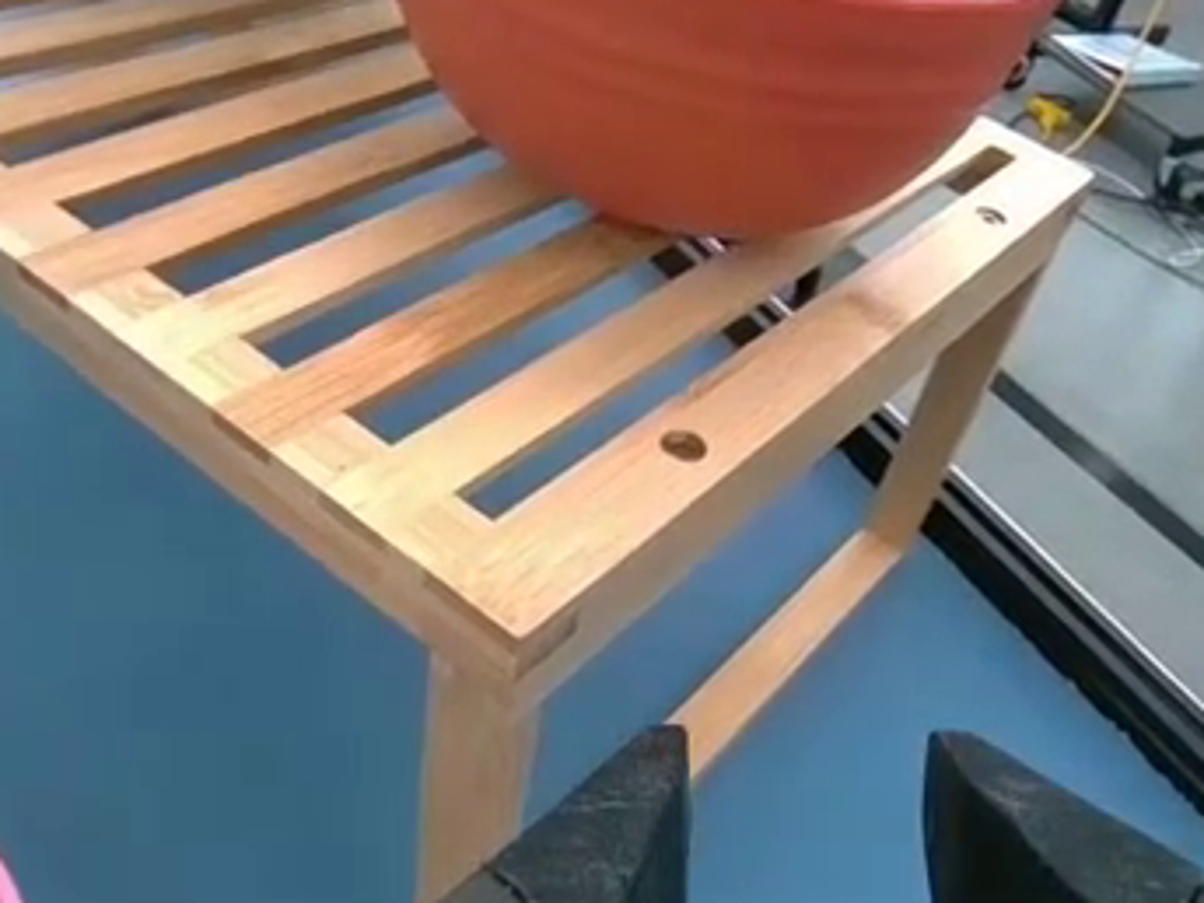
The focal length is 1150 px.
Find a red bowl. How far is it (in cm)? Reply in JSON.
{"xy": [715, 92], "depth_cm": 21.0}
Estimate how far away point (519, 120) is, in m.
0.233
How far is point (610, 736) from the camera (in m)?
0.375
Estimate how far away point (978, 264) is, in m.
0.287
